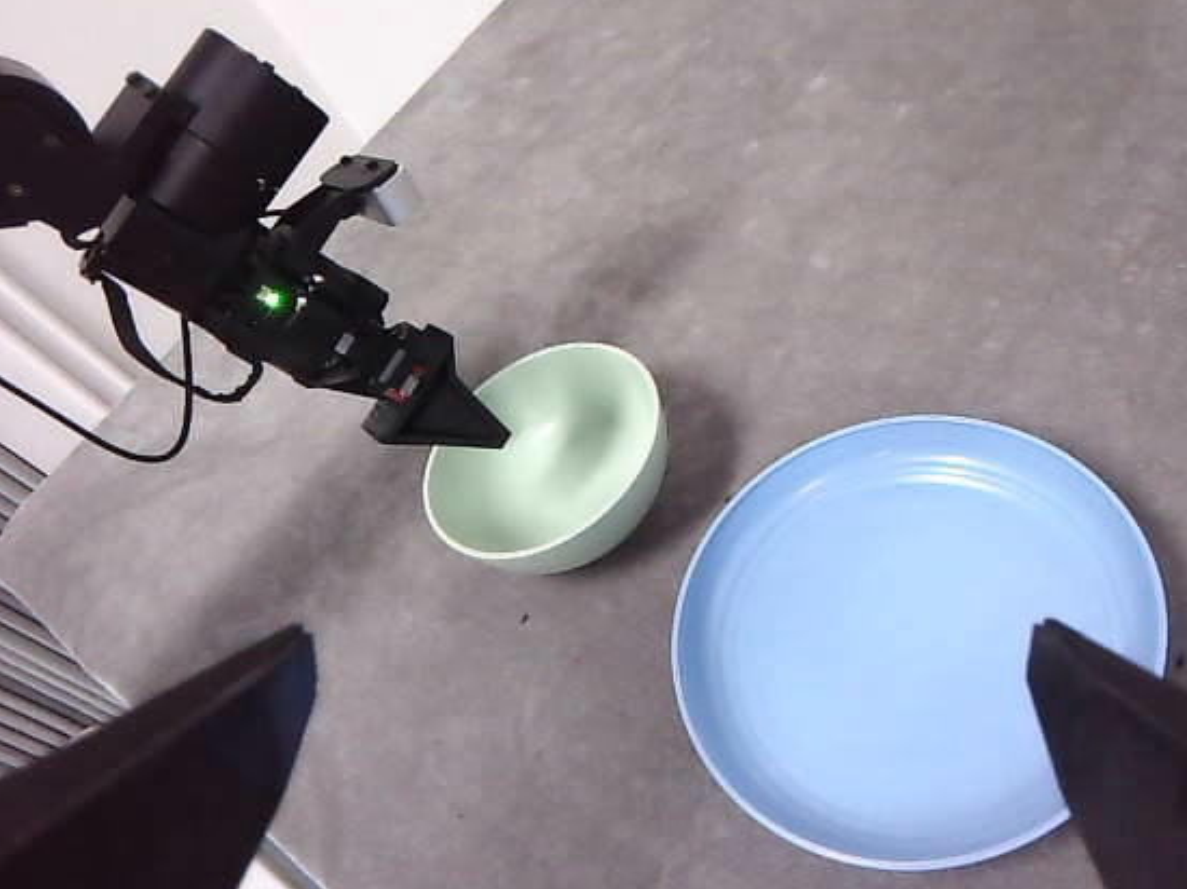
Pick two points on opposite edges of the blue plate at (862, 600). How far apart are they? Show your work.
Real size ≈ 19.5 cm
Edges: (784, 835), (1037, 441)
Size in the image = sqrt((1037 - 784)^2 + (835 - 441)^2) = 468 px
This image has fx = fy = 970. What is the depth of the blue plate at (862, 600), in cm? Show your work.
Distance from the camera = focal length * real size / size in the image = 970 * 19.5 / 468 = 40.4 cm
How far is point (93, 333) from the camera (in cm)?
131.4
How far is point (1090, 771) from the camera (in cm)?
10.6
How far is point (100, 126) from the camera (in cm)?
39.3
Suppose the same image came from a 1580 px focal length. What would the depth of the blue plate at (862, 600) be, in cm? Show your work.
Distance from the camera = focal length * real size / size in the image = 1580 * 19.5 / 468 = 65.8 cm
